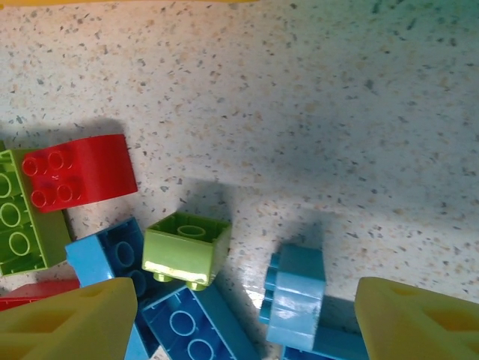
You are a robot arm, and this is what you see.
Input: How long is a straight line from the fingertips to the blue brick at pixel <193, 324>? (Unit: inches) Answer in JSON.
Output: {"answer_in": 2.5}
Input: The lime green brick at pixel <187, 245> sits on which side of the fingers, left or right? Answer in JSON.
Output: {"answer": "left"}
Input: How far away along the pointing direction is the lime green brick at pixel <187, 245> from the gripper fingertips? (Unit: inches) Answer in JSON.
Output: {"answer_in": 1.1}
